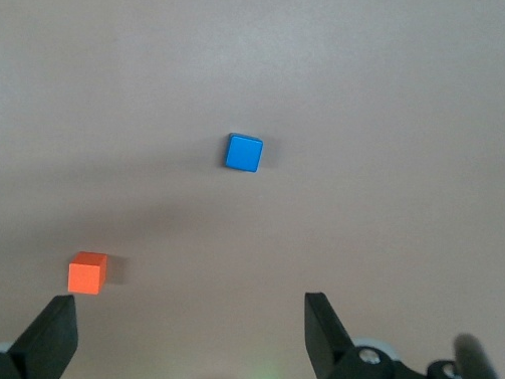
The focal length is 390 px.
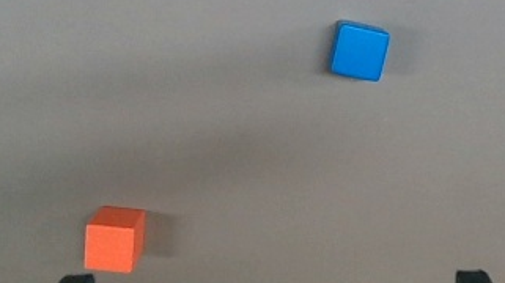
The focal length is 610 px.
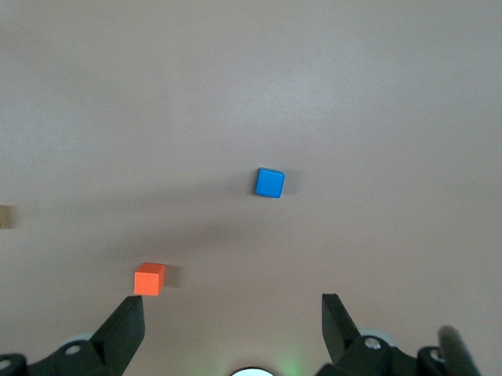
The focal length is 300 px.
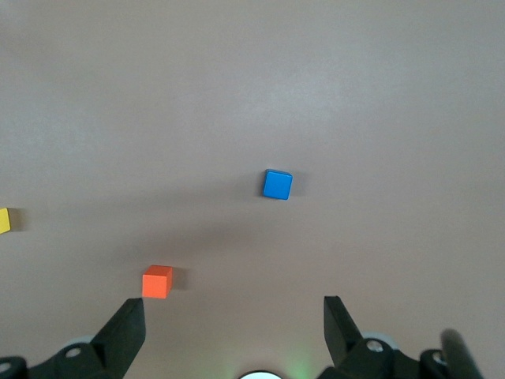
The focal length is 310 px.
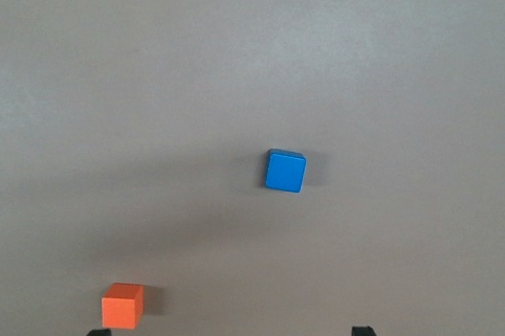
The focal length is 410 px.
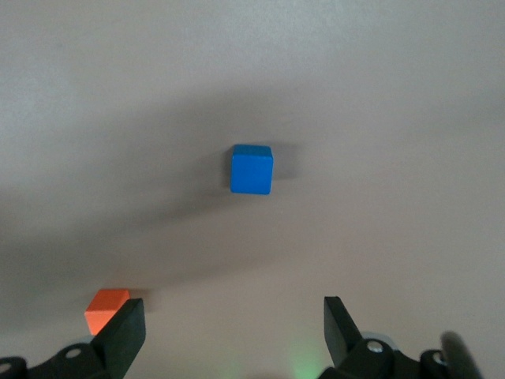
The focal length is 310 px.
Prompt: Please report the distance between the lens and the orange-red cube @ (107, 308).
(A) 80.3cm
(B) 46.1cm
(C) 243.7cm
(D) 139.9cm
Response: (B) 46.1cm

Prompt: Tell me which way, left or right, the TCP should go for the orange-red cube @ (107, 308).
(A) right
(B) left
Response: (B) left

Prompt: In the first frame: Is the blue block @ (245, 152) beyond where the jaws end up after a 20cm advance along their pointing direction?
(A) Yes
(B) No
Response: (A) Yes

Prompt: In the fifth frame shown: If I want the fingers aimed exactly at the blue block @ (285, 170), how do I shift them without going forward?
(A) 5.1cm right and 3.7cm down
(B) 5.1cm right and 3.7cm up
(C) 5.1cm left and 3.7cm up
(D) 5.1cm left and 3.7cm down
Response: (B) 5.1cm right and 3.7cm up

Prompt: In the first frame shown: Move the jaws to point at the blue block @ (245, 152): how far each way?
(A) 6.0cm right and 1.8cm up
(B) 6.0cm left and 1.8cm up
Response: (A) 6.0cm right and 1.8cm up

